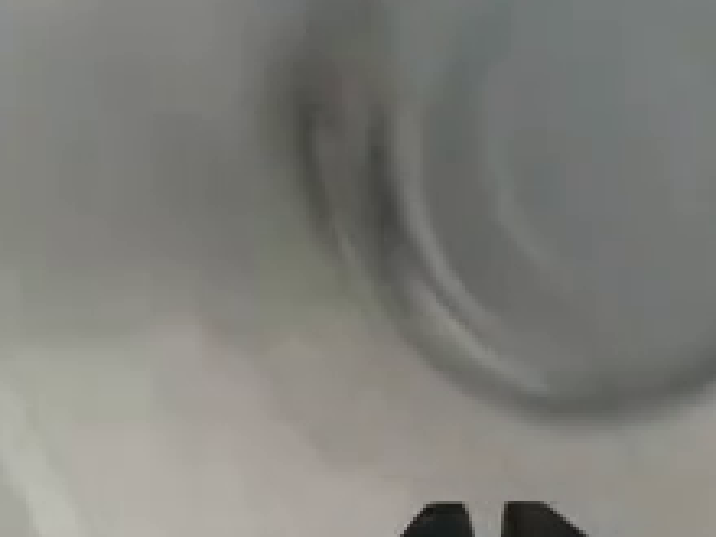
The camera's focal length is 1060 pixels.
Operator: What is the distance between the camera and the silver-topped tin at x=590, y=109? Report lengths in cm.
Robot: 19 centimeters
Operator: Estimate how far from the lens the surface at x=79, y=421 is. Report lengths in cm.
Robot: 17 centimeters
Operator: Distance of the surface at x=226, y=268 from the lens? Report lengths in cm.
Robot: 18 centimeters
Operator: which is nearer, the surface at x=164, y=43 or the surface at x=512, y=388
Robot: the surface at x=164, y=43
Operator: How far away does the surface at x=92, y=431 sit from the point where this was shot? Report lengths in cm.
Robot: 18 centimeters
Operator: When you look at this picture and think about how far things are from the camera, which would you say is nearer, the surface at x=672, y=421 or the surface at x=92, y=483?
Robot: the surface at x=92, y=483
Operator: In three-dimensional space, how far apart are the surface at x=92, y=483 and the surface at x=79, y=421? Report lengths in cm.
Robot: 1 centimeter
